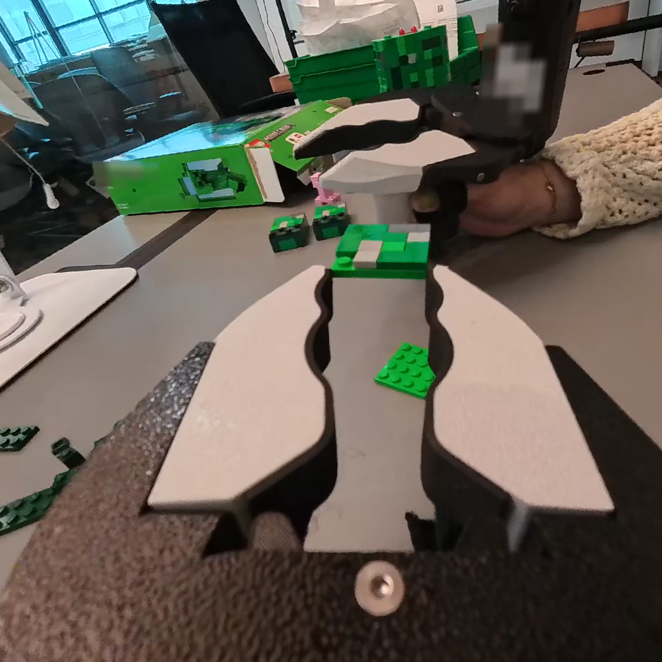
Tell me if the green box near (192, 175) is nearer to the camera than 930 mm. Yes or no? yes
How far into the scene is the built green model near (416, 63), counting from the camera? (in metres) about 0.371 m
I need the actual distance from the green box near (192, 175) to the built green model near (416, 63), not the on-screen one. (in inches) about 12.2 in
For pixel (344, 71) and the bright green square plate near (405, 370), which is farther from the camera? pixel (344, 71)
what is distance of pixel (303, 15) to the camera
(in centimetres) about 65.1 cm
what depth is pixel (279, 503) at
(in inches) about 2.8 in
